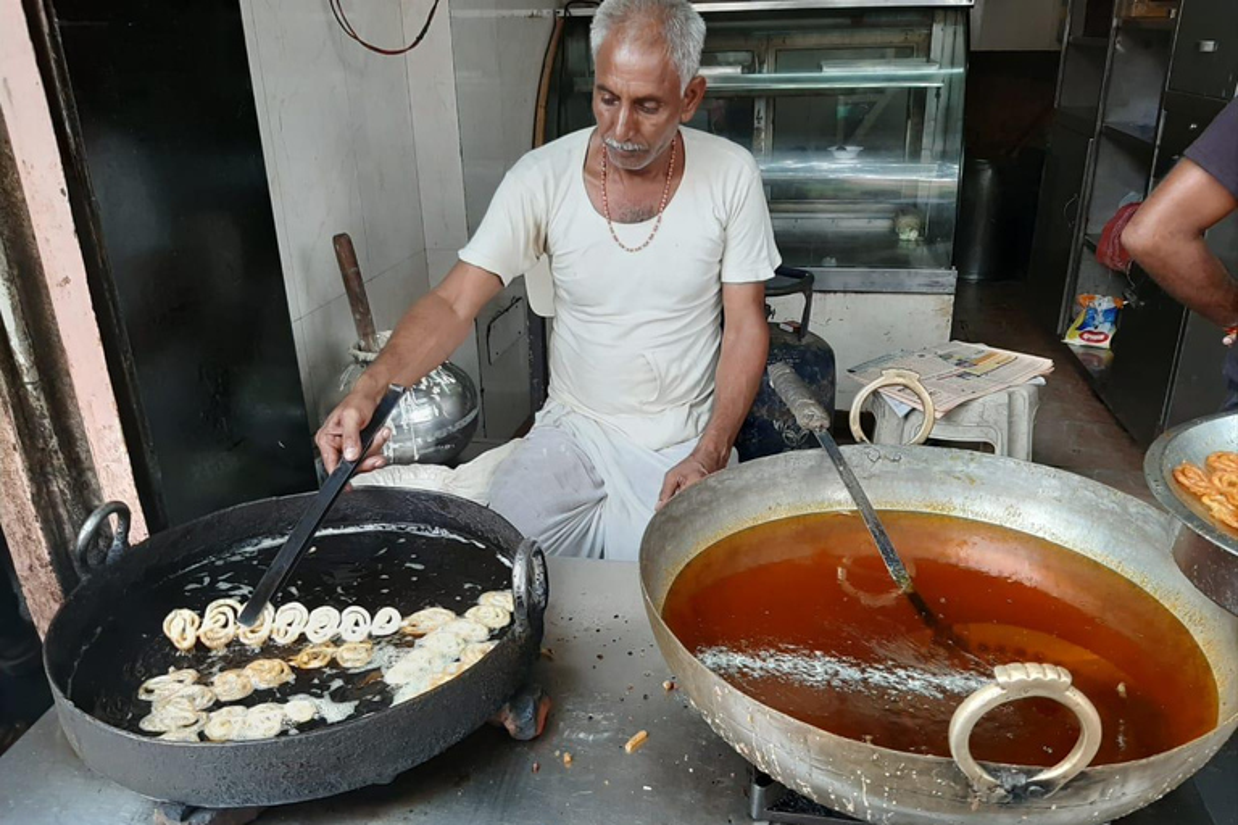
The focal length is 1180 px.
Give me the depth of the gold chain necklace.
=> Roughly 1.72 meters from the viewpoint.
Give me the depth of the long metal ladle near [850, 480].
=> Roughly 1.27 meters from the viewpoint.
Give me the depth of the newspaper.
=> Roughly 2.41 meters from the viewpoint.
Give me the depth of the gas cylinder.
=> Roughly 2.30 meters from the viewpoint.
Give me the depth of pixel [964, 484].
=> Roughly 1.31 meters from the viewpoint.
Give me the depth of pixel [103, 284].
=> Roughly 1.46 meters from the viewpoint.
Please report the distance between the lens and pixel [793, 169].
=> I'd say 2.91 meters.
